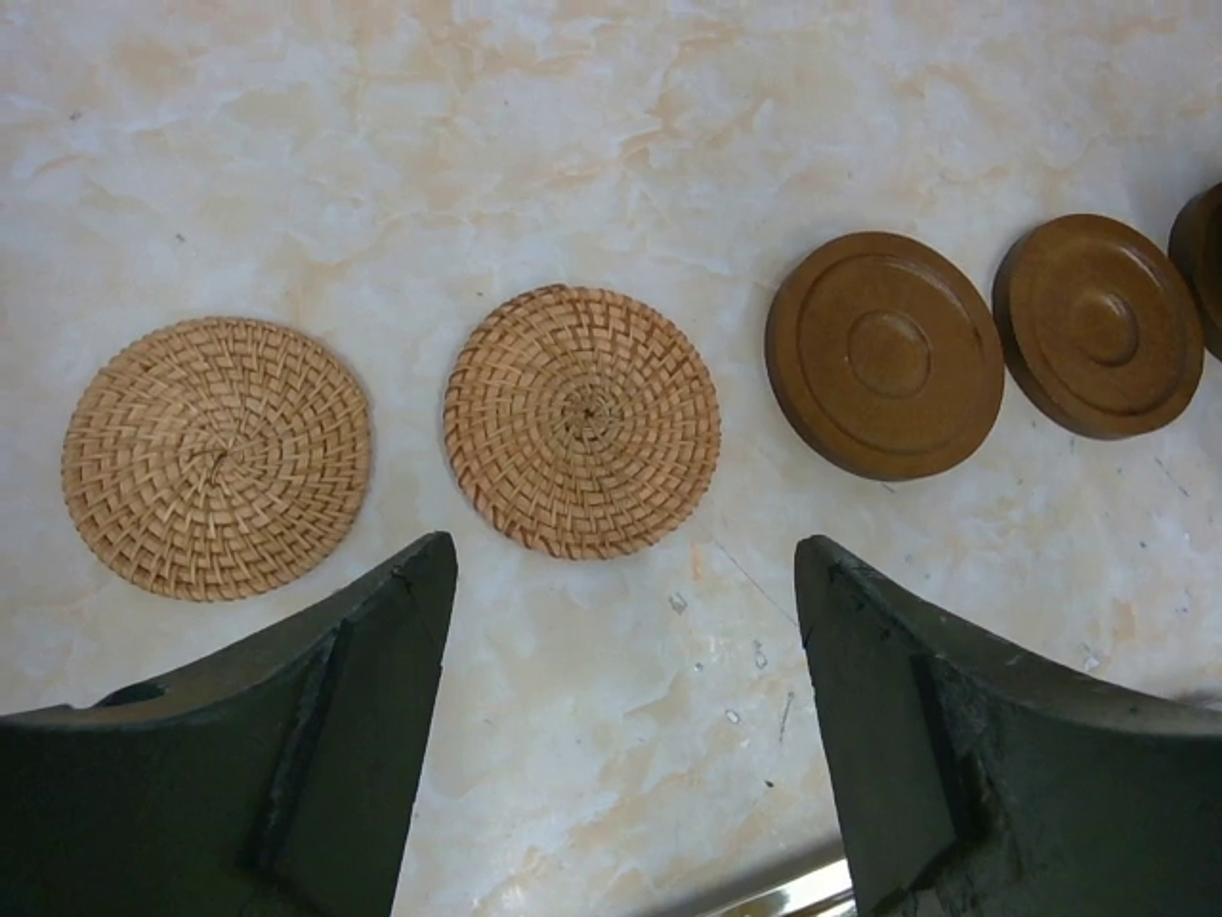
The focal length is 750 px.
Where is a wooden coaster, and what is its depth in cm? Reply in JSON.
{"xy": [881, 339], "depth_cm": 32.1}
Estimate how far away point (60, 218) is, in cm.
26.2
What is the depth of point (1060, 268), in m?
0.348
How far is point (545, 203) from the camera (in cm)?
30.5
